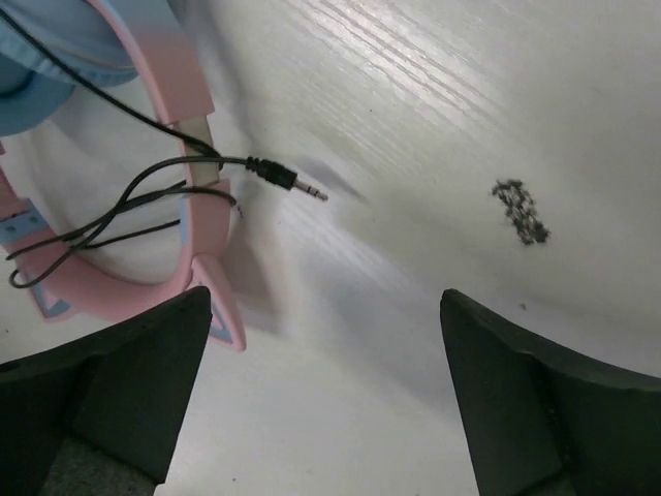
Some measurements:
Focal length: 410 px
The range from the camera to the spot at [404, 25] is 150 mm.
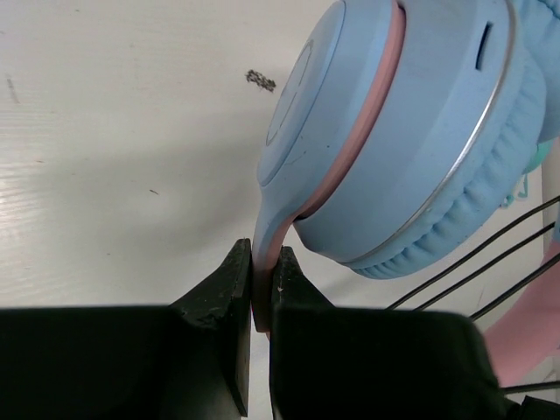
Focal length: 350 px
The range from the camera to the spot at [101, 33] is 226 mm.
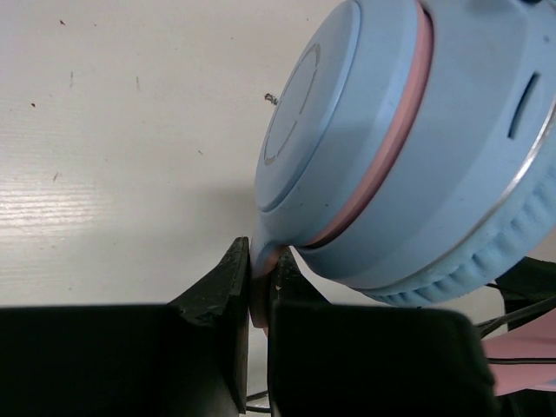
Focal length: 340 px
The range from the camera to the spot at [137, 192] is 373 mm.
